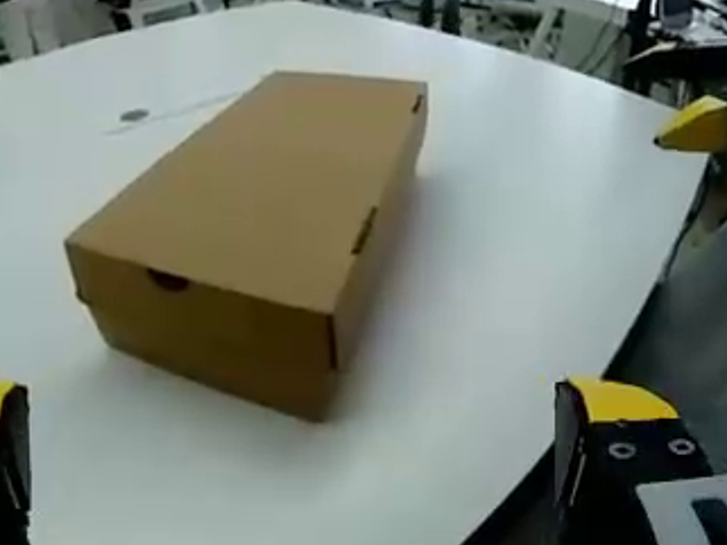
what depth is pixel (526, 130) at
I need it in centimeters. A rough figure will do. Around 56 cm.
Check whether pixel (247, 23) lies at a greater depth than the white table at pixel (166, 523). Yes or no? Yes.
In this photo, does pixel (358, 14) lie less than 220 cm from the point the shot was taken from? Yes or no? Yes.
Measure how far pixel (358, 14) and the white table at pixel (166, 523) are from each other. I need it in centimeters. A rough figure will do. Around 114 cm.
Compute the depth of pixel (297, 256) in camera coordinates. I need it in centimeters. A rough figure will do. Around 23 cm.
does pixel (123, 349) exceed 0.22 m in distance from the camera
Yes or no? Yes.
